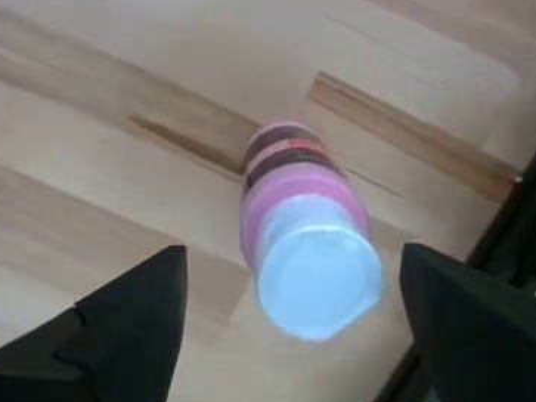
How far do the arm's fingertips sit from the pink white-capped bottle seen at (300, 243)? -> 1.5 cm.
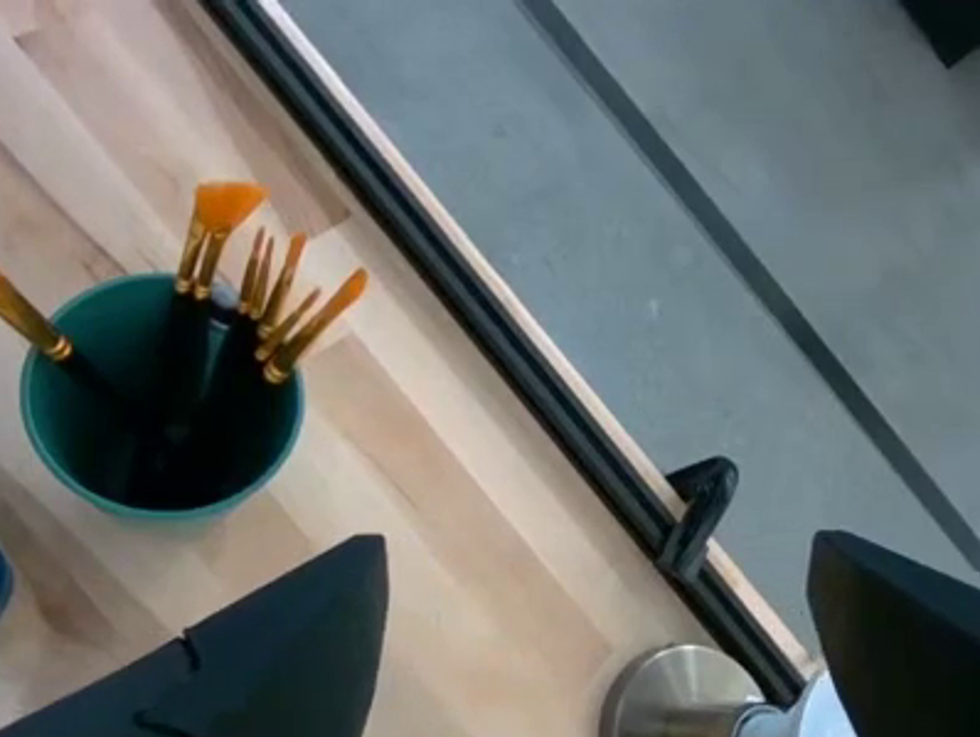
How far do the arm's fingertips sit from the cup seen at (166, 432)? -> 26.6 cm.
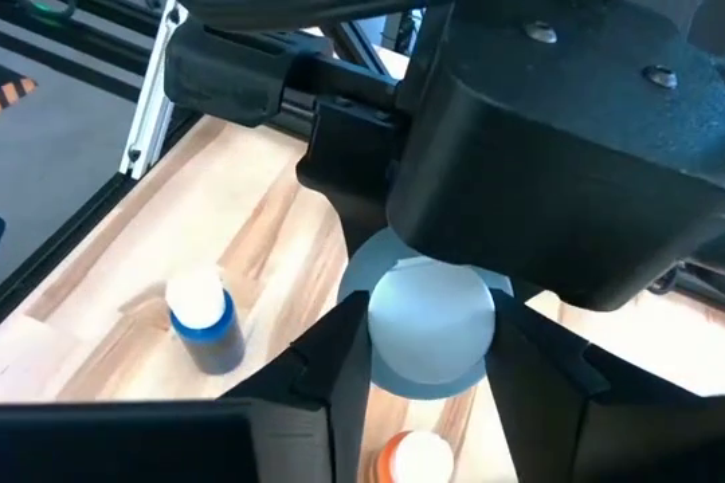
How far do the arm's fingertips sit from the glossy black housing seen at (572, 160)? -> 6.2 cm.
